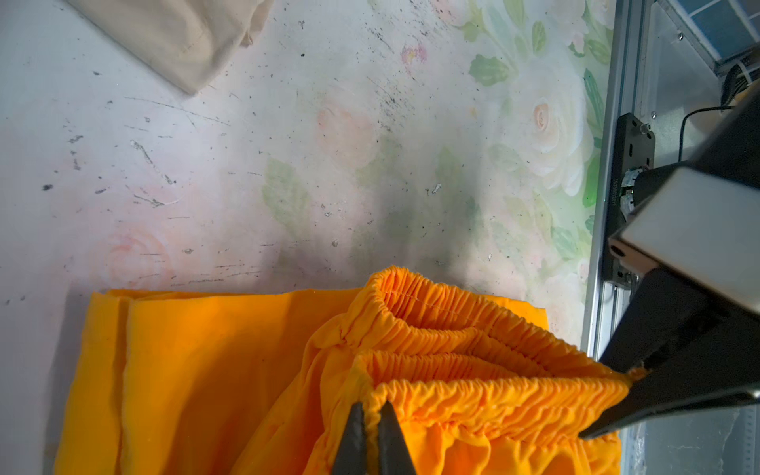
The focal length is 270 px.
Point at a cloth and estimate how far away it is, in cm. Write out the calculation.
Position in the image: (217, 383)
Edges: (76, 370), (614, 371)
Size in pixels = √((614 − 76)² + (371 − 370)²) = 538 px
Physical size ≈ 25.1 cm
Distance = focal length × physical size ÷ size in pixels = 270 × 25.1 ÷ 538 = 12.6 cm
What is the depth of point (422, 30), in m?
0.23
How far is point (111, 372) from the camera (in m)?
0.12
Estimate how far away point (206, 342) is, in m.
0.13
